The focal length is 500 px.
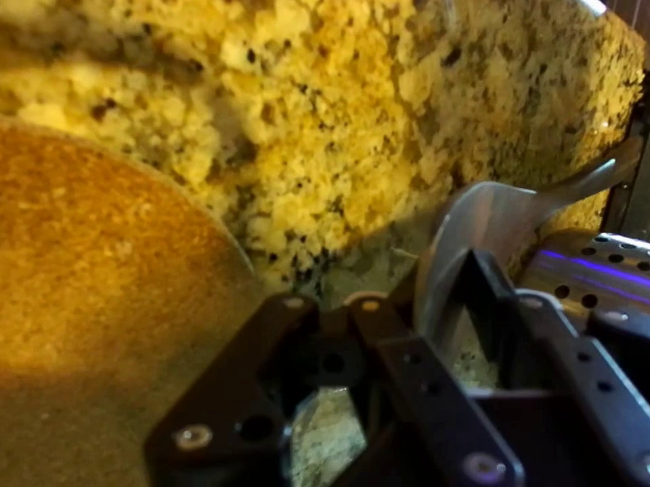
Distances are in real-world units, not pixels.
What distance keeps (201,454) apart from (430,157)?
16.4cm

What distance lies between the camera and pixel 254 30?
0.152 m

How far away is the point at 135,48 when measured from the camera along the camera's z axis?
134mm

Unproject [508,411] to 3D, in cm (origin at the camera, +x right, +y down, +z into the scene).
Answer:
(3.4, 3.2, 9.1)

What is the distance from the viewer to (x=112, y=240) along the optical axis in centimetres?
13.2

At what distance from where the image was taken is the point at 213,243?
0.494 ft

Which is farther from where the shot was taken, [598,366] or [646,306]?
[646,306]

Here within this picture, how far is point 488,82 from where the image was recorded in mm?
226

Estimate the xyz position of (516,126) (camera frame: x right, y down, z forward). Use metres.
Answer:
(0.098, -0.060, 0.248)

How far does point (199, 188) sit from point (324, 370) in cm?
6.8

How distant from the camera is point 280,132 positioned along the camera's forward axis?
166 mm

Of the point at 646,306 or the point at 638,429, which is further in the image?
the point at 646,306

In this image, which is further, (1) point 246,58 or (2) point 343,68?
(2) point 343,68

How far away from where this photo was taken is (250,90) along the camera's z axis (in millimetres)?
156

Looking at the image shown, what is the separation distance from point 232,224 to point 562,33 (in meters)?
0.209

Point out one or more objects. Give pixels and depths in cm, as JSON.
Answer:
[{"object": "flat wooden disc", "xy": [73, 271], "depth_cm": 12.8}]

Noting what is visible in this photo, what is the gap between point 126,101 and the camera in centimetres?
13.6

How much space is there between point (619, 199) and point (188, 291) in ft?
1.026
